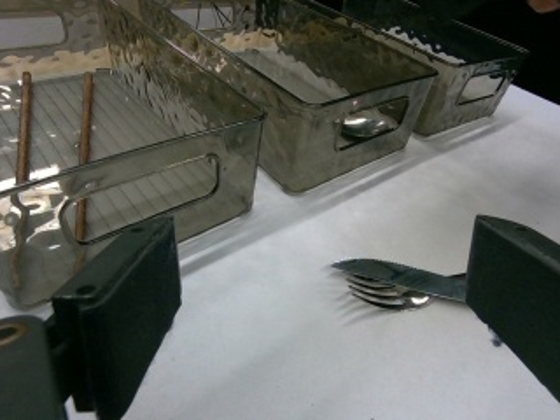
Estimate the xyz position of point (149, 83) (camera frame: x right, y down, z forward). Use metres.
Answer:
(-0.113, -0.110, 0.333)

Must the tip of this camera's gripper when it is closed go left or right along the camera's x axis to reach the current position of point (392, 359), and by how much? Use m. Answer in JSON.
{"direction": "right", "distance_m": 0.047}

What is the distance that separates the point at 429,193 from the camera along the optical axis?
1.036ft

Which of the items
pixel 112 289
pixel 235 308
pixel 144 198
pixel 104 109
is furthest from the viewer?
pixel 104 109

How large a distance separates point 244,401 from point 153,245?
122mm

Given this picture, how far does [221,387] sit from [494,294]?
0.14 m

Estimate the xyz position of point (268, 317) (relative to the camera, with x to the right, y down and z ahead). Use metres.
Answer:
(-0.006, 0.060, 0.210)

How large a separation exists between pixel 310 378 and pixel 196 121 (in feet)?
0.65

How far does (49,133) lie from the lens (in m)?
0.31

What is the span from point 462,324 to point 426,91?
193 mm

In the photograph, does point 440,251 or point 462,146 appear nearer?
point 440,251

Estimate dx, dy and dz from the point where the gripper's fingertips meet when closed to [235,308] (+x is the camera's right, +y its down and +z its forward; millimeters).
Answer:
(-38, 47, 98)

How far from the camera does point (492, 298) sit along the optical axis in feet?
0.29

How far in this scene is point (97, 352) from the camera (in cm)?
6.3

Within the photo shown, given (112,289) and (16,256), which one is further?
(16,256)

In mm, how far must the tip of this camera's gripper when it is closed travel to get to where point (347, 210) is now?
177

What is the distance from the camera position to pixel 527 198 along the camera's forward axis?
1.080 feet

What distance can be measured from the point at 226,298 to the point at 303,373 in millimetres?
59

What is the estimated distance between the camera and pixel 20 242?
0.17 metres

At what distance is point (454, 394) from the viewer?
0.19 metres

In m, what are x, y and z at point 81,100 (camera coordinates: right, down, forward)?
(-0.180, -0.099, 0.350)

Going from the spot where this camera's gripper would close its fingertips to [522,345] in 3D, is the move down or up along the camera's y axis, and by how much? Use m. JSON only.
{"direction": "down", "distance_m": 0.022}

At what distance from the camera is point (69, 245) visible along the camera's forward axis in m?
0.18

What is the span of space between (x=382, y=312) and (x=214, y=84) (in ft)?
0.59

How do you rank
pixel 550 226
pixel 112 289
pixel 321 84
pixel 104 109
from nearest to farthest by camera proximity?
pixel 112 289 < pixel 550 226 < pixel 104 109 < pixel 321 84

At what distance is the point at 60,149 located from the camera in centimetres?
29.3
